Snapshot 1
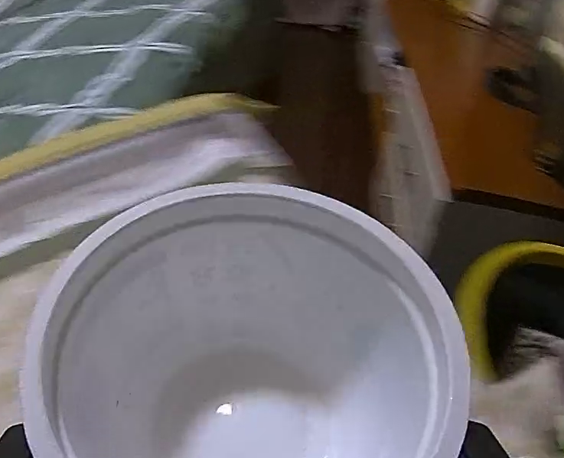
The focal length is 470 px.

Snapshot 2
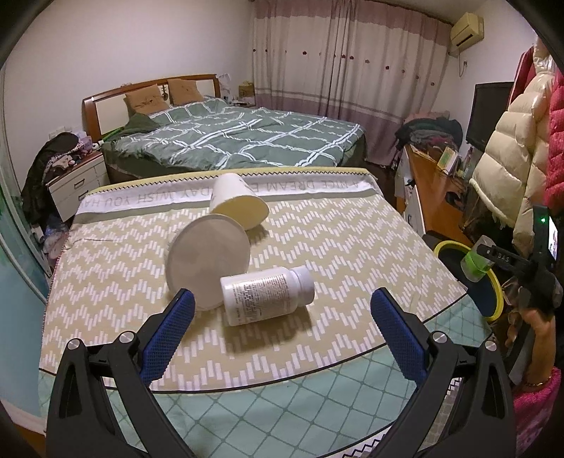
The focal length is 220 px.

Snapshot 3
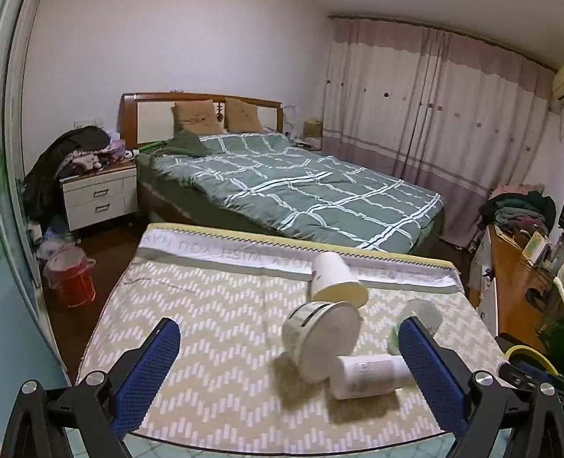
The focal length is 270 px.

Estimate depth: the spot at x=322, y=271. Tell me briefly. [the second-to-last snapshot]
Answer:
Roughly 26.2 cm from the viewpoint.
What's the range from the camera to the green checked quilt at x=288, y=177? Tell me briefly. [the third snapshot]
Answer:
159.0 cm from the camera.
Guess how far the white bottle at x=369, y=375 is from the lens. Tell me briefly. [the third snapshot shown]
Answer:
Estimated at 22.8 cm.
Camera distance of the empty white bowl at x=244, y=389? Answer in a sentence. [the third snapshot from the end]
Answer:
Its depth is about 11.5 cm.
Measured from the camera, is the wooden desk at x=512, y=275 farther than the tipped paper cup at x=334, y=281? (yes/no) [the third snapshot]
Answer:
yes
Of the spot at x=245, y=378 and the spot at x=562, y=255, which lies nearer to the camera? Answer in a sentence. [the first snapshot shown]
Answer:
The spot at x=245, y=378 is nearer the lens.
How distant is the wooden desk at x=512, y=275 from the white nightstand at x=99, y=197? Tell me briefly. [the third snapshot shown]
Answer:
About 255.6 cm apart.
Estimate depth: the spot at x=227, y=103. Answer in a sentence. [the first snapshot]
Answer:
The depth is 37.2 cm.
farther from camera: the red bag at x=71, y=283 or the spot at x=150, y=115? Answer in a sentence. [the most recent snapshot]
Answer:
The spot at x=150, y=115 is the farther one.
